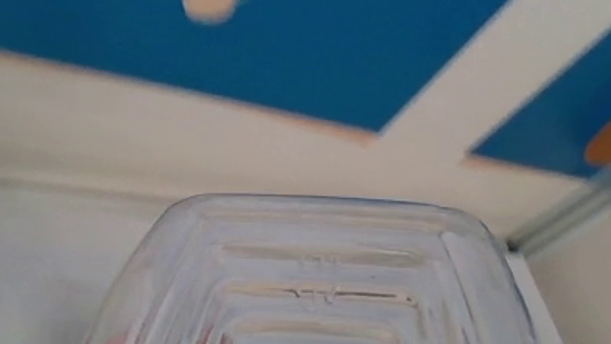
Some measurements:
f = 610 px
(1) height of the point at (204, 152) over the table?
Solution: 6.1 centimeters
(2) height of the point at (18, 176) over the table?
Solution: 0.0 centimeters
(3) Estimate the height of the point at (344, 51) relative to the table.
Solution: 20.6 centimeters
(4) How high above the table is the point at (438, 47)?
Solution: 23.7 centimeters
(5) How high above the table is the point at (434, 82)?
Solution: 20.3 centimeters
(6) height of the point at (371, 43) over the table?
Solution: 22.1 centimeters
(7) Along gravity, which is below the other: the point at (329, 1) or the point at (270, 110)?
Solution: the point at (270, 110)
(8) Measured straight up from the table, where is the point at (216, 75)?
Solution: 15.2 centimeters
